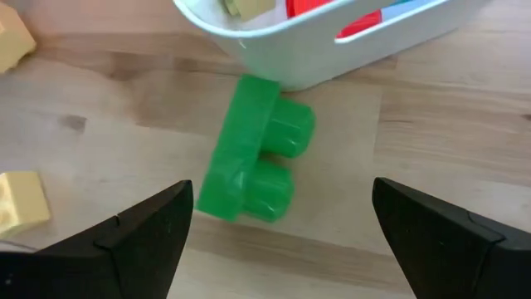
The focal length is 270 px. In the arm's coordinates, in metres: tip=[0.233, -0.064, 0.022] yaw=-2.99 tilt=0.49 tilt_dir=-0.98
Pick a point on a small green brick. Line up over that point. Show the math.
Small green brick: pixel (252, 151)
Spot straight below the gripper: (297, 190)
Gap right in the image ~ -0.018 m
Gap up in the image ~ 0.018 m
Image right, in the arm's axes = (cos(yaw), sin(yaw)) = (cos(-2.99), sin(-2.99)) = (-0.989, -0.151)
Image up, in the arm's axes = (-sin(yaw), cos(yaw)) = (0.151, -0.989)
Move = gap right * image right + gap up * image up = -0.018 * (-0.989, -0.151) + 0.018 * (0.151, -0.989) = (0.021, -0.015) m
New position = tip + move = (0.233, -0.064) + (0.021, -0.015) = (0.254, -0.079) m
Length of the move = sqrt(0.021**2 + (-0.015)**2) = 0.026 m
Lined up already (within 0.02 m)? 0.026 >= 0.02, so no
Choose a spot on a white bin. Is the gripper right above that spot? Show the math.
White bin: pixel (333, 37)
Spot straight below the gripper: (297, 190)
Gap right in the image ~ 0.018 m
Gap up in the image ~ 0.053 m
Image right, in the arm's axes = (cos(yaw), sin(yaw)) = (cos(-2.99), sin(-2.99)) = (-0.989, -0.151)
Image up, in the arm's axes = (-sin(yaw), cos(yaw)) = (0.151, -0.989)
Move = gap right * image right + gap up * image up = 0.018 * (-0.989, -0.151) + 0.053 * (0.151, -0.989) = (-0.010, -0.055) m
New position = tip + move = (0.233, -0.064) + (-0.010, -0.055) = (0.223, -0.119) m
Length of the move = sqrt((-0.010)**2 + (-0.055)**2) = 0.056 m
Lined up (within 0.02 m)? 0.056 >= 0.02, so no
